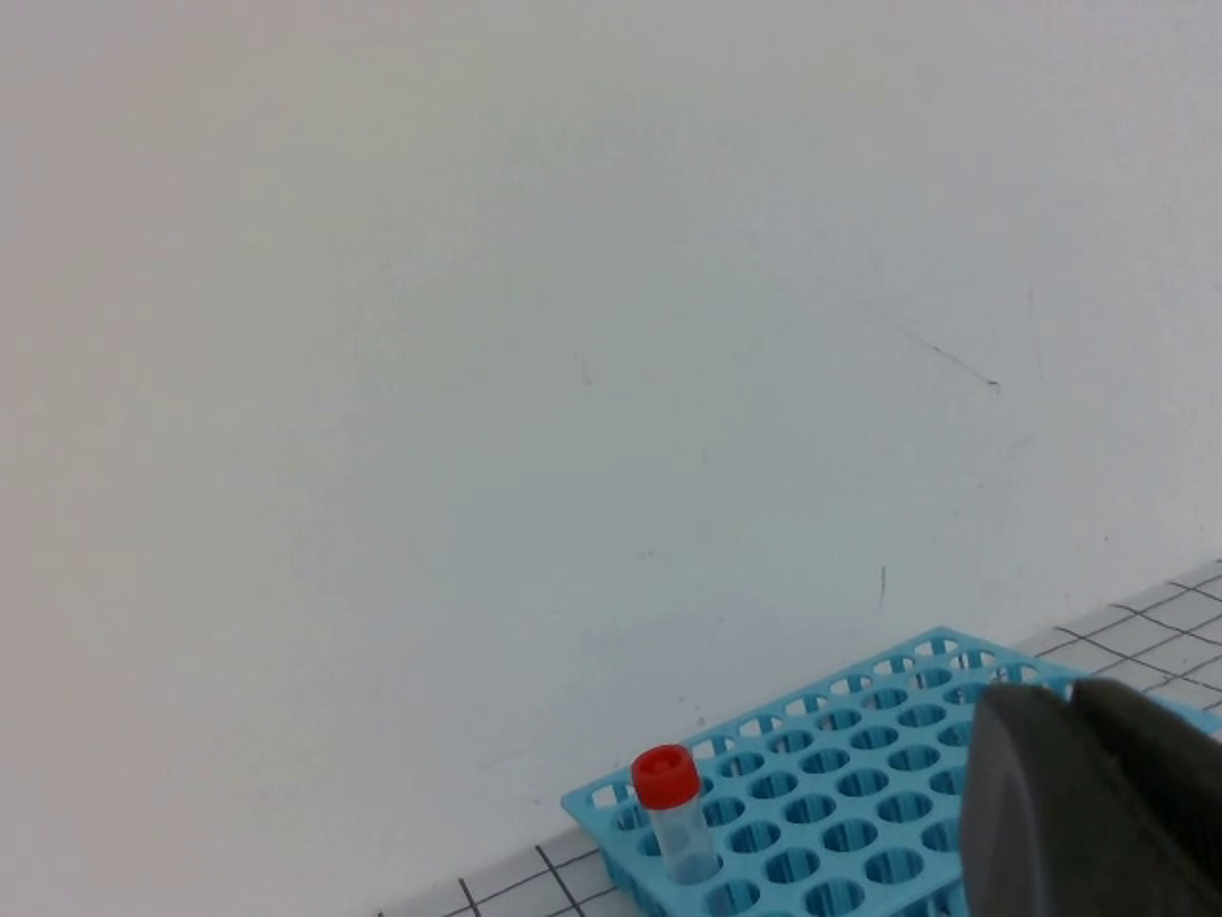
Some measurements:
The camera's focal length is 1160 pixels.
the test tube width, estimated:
24 millimetres
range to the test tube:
531 millimetres
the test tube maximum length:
64 millimetres
